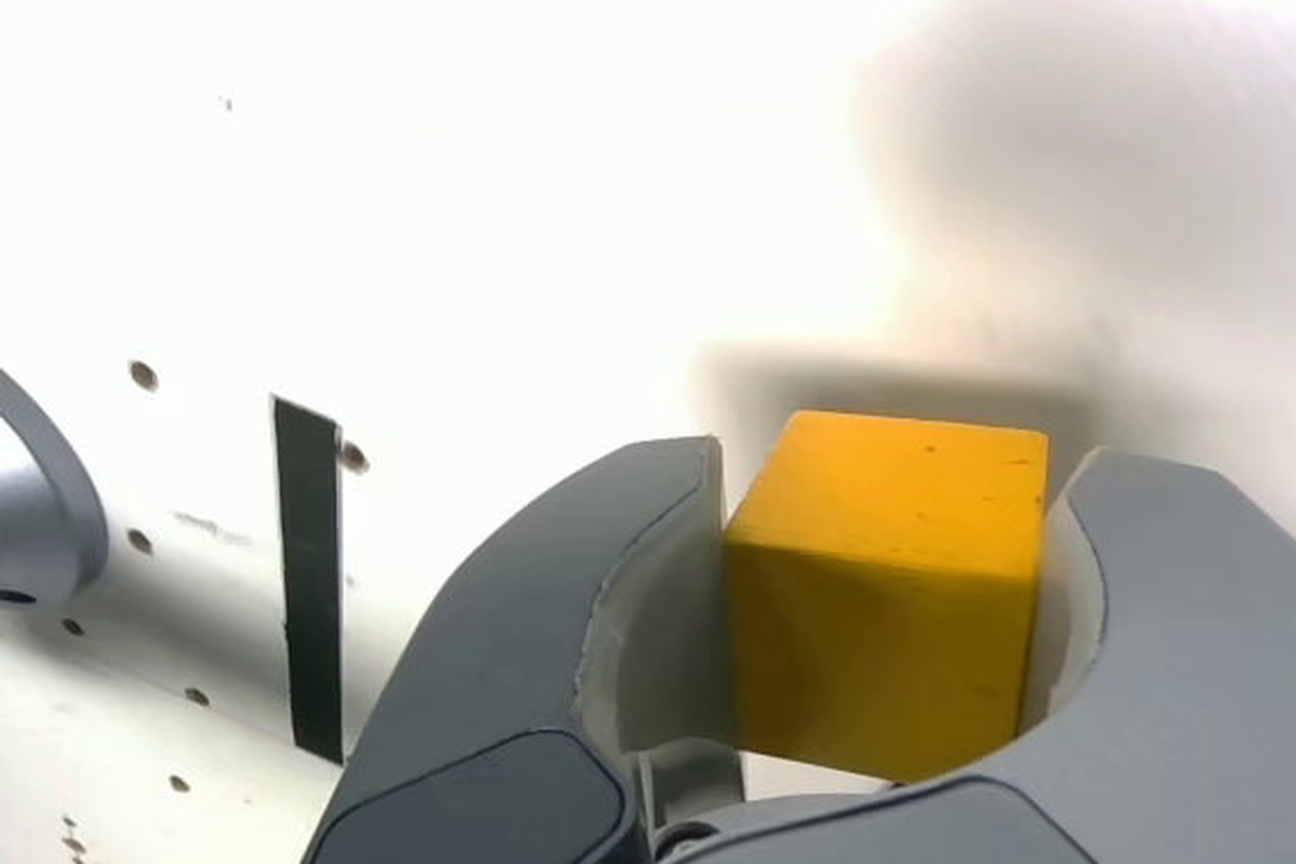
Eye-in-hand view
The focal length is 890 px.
**I'm curious how wide the yellow cube is. (in centimeters) Use a full sentence.**
To fit around the yellow cube, the fingers should spread 3.7 centimetres.

**So how far away from us is the yellow cube in this picture? (in centimeters) Use a full sentence.**
From the lens, the yellow cube is about 10.6 centimetres away.

